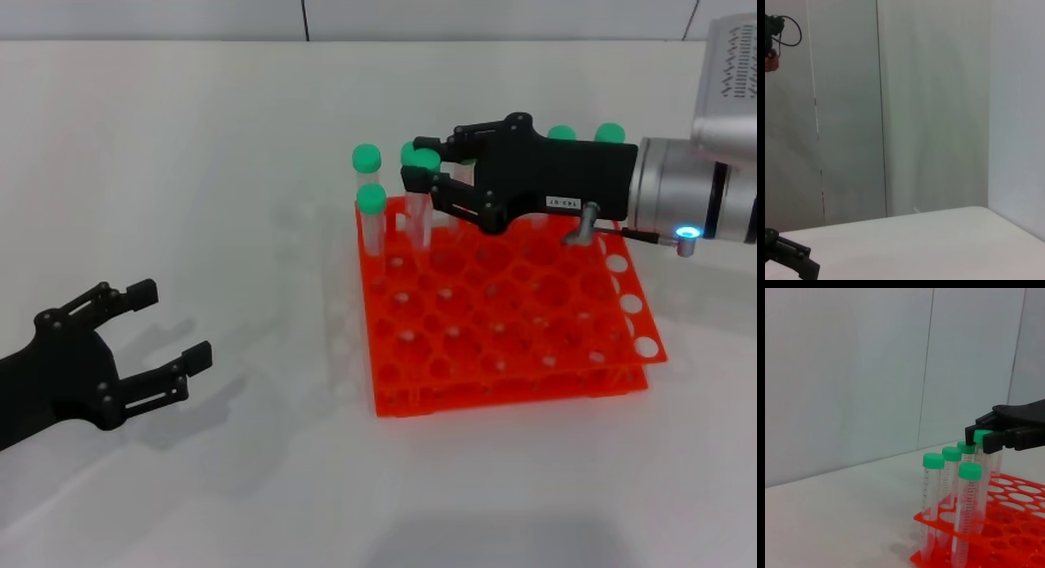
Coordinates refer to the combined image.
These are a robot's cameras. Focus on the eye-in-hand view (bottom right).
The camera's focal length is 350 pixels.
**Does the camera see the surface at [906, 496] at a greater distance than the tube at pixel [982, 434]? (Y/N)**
Y

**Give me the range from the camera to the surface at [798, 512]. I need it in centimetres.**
46 cm

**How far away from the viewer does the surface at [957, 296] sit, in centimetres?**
74 cm

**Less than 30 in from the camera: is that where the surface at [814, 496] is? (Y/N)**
Y

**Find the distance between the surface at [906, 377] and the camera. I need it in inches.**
27 in

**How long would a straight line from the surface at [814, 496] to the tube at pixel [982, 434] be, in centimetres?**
27 cm

